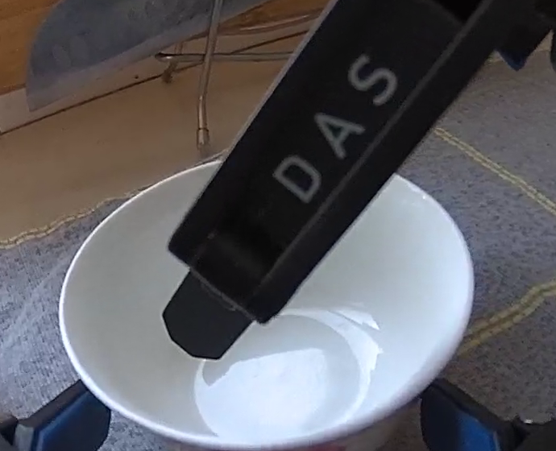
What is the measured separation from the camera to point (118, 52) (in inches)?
10.99

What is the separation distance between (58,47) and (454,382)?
0.228 m

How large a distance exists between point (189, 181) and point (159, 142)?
13.3 centimetres

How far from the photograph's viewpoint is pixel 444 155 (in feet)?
0.925

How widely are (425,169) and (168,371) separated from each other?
0.513 feet

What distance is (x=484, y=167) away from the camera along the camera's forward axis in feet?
0.892

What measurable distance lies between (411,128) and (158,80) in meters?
0.338

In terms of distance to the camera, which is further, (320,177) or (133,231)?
(133,231)

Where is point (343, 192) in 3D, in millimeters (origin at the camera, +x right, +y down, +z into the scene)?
(8, -4, 74)

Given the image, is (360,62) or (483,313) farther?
(483,313)

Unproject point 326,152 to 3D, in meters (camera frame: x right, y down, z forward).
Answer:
(0.006, -0.009, 0.073)

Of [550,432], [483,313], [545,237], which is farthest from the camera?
[545,237]

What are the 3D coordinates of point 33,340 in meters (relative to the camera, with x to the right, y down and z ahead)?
(-0.089, 0.041, 0.203)

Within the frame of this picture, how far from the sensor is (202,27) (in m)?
0.291

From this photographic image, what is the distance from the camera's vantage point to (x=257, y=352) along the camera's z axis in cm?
19.3

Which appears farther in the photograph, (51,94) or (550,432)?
(51,94)

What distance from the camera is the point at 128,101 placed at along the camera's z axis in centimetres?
36.3

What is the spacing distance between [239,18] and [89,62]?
0.260ft

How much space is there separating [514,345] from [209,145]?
0.183 metres

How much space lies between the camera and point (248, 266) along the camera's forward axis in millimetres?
82

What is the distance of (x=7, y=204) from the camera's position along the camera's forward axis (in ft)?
0.946

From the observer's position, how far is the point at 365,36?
0.066m

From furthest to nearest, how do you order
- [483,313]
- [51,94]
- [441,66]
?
1. [51,94]
2. [483,313]
3. [441,66]
